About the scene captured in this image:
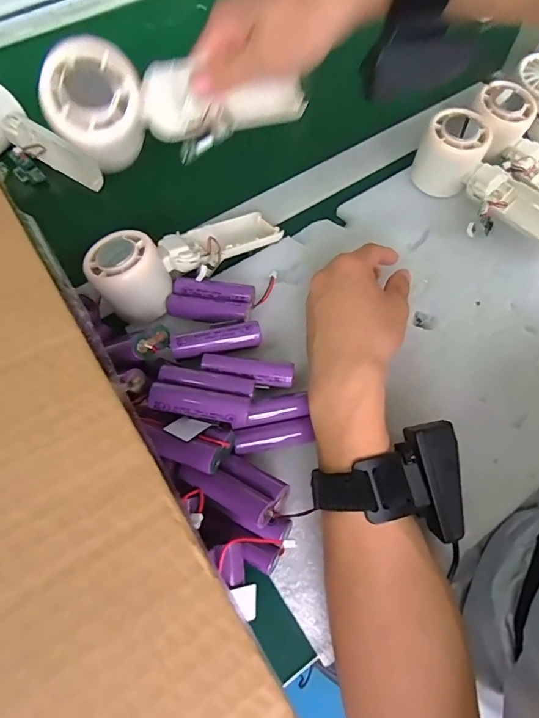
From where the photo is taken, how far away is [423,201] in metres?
0.413

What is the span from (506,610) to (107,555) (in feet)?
1.112

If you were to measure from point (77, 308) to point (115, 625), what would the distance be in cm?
13.3

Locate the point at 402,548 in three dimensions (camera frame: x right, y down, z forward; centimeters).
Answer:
(7.3, 10.5, 23.8)

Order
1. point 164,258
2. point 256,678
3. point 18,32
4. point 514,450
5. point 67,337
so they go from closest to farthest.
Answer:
point 256,678, point 67,337, point 514,450, point 164,258, point 18,32

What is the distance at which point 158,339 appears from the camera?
0.309m

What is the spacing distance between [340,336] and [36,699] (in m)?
0.214

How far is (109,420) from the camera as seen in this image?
6.90 inches

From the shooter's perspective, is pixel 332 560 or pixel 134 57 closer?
pixel 332 560

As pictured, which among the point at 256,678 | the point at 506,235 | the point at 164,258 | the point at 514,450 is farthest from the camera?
the point at 506,235

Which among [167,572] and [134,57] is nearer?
[167,572]

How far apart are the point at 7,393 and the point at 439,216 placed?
0.379 metres

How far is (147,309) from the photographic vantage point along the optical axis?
345 mm

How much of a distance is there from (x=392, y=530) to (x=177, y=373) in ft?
0.545

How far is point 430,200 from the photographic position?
41.2 cm

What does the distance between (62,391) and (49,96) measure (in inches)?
7.54

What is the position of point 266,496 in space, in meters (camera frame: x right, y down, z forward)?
(-0.002, 0.084, 0.263)

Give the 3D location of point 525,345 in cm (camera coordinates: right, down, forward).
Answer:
(20.7, -1.1, 34.8)

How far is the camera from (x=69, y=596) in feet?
0.473

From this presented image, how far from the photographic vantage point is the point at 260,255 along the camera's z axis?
0.387 m

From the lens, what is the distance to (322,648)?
26.7 centimetres

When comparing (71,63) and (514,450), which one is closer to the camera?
(71,63)

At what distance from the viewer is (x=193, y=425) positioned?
28.1cm
